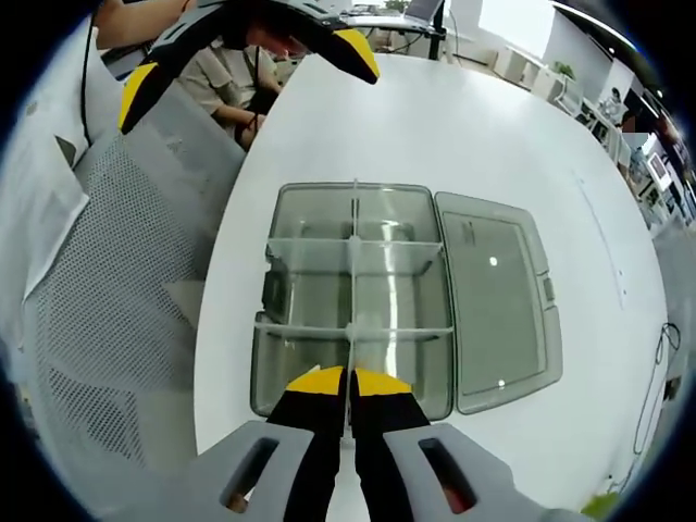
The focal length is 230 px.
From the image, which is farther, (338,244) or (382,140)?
(382,140)

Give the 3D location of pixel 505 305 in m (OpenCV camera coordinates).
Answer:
(0.119, 0.029, 0.145)

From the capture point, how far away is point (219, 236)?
0.200 metres

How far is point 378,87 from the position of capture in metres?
0.324

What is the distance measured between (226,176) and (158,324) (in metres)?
0.182

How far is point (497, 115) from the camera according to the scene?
12.07 inches

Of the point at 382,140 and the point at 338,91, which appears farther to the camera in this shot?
the point at 338,91

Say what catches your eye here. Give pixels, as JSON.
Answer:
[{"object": "box", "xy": [271, 360]}, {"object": "clear divider", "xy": [351, 283]}]

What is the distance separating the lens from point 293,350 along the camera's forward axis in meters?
0.158

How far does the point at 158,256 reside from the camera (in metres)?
0.160

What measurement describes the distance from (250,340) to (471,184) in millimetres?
270

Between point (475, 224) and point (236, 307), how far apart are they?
8.26 inches

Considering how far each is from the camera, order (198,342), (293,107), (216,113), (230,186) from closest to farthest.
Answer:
(198,342)
(230,186)
(293,107)
(216,113)

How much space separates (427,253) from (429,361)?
0.248ft

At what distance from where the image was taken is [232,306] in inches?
6.79

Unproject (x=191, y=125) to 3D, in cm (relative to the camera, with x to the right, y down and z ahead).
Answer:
(-17.4, -15.6, 17.5)

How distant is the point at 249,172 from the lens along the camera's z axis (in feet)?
0.769

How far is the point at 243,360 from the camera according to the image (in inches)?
6.10
